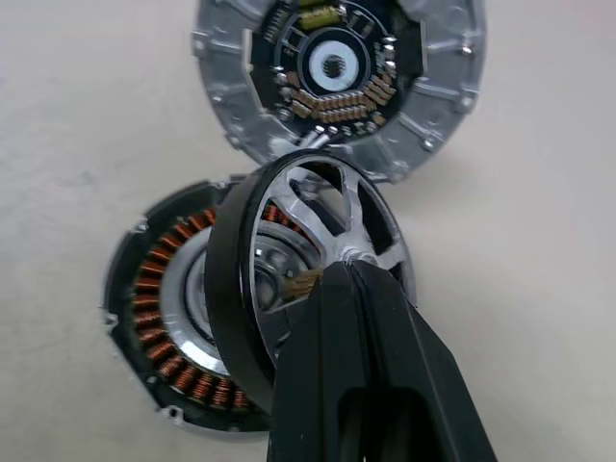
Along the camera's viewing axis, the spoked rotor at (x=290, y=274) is 5 in out.
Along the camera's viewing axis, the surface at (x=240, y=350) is 3 in out.
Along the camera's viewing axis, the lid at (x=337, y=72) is 5 in out.
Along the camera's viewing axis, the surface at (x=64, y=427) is 5 in out.
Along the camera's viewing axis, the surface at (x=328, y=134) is 5 in out.
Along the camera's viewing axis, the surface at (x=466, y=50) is 4 in out.
